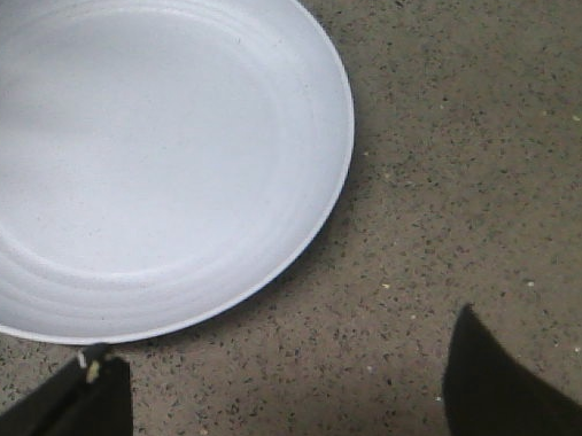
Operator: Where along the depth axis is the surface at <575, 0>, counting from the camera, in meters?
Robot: 0.357
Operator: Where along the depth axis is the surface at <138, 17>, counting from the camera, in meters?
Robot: 0.326
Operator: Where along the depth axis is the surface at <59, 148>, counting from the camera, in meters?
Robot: 0.291
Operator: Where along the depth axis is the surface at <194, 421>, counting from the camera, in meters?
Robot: 0.236
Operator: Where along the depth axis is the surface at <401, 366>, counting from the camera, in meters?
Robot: 0.251
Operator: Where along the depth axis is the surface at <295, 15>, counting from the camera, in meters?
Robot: 0.303
